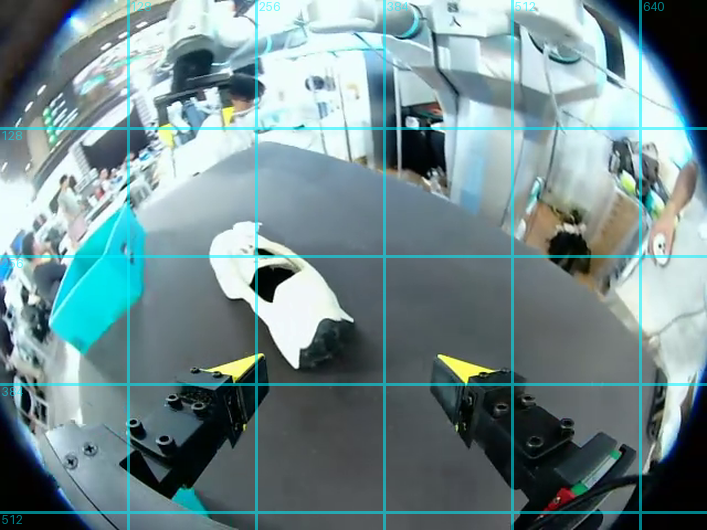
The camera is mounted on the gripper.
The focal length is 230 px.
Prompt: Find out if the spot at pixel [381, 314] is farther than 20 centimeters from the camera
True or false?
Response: True.

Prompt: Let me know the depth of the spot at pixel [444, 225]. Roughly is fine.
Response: 40 centimeters.

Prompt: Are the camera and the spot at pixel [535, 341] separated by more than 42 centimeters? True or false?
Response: False.

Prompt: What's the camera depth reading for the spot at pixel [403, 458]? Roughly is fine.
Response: 17 centimeters.

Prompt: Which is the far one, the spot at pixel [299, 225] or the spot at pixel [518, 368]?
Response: The spot at pixel [299, 225].

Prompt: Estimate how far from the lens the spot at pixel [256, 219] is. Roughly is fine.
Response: 48 centimeters.

